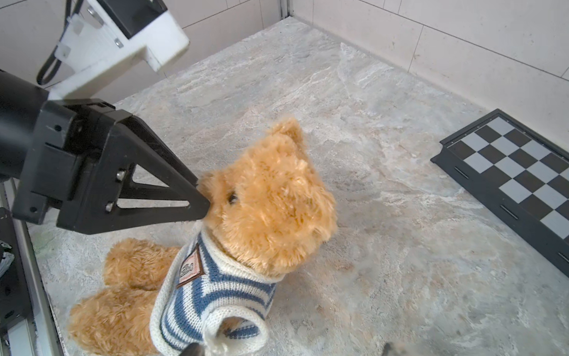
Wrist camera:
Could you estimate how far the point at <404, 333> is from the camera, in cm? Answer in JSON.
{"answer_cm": 27.5}
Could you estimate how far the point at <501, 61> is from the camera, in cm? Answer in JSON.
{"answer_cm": 46.0}
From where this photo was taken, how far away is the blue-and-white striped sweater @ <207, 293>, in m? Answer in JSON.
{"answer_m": 0.191}
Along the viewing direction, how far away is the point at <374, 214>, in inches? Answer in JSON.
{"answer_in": 14.6}
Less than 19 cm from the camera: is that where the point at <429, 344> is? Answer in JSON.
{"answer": false}
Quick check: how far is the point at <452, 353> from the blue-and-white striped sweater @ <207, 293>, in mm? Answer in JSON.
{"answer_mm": 268}
